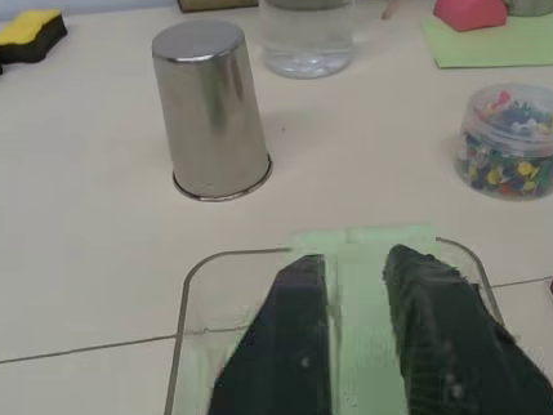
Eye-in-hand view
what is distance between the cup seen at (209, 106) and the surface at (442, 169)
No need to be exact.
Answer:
144 millimetres.
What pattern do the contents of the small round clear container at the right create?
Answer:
A multicoloured speckled pattern.
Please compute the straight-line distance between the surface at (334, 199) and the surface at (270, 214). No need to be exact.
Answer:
39 millimetres.
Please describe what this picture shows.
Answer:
The picture shows a robot gripper's dark fingers over a clear tray on a pale tabletop, with various household items arranged beyond it.
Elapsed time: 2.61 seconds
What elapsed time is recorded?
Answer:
2.61 seconds
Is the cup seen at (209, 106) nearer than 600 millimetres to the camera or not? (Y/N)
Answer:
Y.
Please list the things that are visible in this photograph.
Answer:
The view includes an upturned metal cup, a clear vessel, a tub of small colourful items, a yellow and black object, a red object, green sheets, a clear tray and dark gripper fingers.
